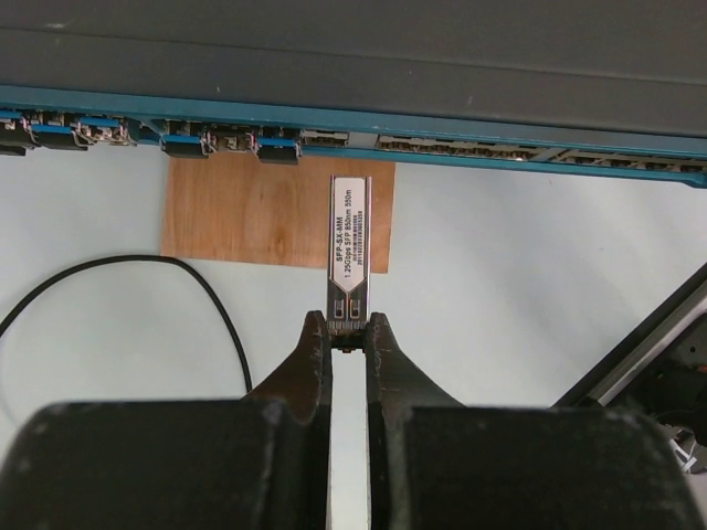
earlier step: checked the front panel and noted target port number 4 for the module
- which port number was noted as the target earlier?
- port 4
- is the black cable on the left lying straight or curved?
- it's curved into an arch.
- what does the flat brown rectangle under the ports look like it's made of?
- wood, or something wood-look
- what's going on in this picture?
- a dark two-fingered gripper is holding a slim labelled sfp module in front of a network device with a row of ports.
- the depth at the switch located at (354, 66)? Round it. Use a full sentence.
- The distance from the camera to the switch located at (354, 66) is 5 inches.
